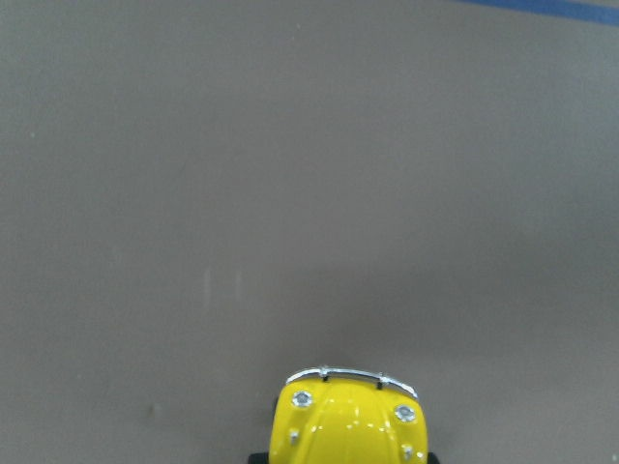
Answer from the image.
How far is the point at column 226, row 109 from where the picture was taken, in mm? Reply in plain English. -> The estimated depth of the point at column 226, row 109 from the camera is 193 mm.
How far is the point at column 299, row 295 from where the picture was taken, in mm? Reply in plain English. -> The estimated depth of the point at column 299, row 295 from the camera is 182 mm.
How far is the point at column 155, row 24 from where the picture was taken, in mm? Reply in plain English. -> The estimated depth of the point at column 155, row 24 from the camera is 197 mm.
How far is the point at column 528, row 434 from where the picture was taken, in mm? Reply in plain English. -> The estimated depth of the point at column 528, row 434 from the camera is 189 mm.
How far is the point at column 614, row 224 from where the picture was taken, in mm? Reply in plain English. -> The estimated depth of the point at column 614, row 224 from the camera is 214 mm.
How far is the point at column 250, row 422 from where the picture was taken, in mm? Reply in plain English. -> The estimated depth of the point at column 250, row 422 from the camera is 174 mm.
